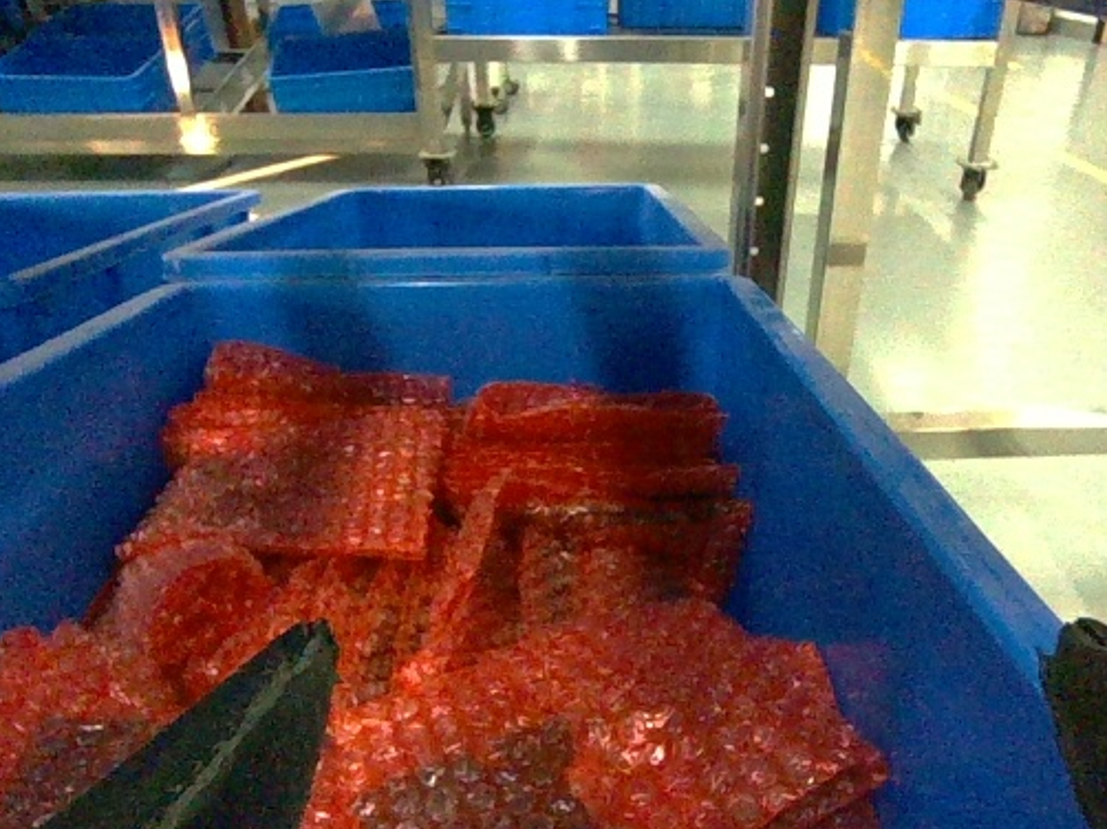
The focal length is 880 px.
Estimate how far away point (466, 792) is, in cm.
25.0
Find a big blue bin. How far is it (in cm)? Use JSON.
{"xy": [865, 565], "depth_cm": 28.0}
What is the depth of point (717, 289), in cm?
53.4
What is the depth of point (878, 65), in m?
0.723
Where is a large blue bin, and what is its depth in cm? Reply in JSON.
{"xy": [567, 228], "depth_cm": 97.9}
